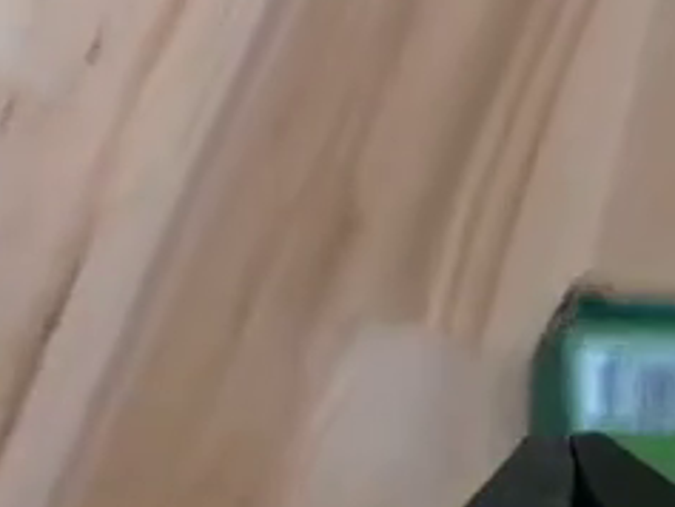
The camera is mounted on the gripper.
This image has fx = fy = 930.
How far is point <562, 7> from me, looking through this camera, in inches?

It's roughly 7.5 inches from the lens.

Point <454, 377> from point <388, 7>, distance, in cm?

~7.5 centimetres

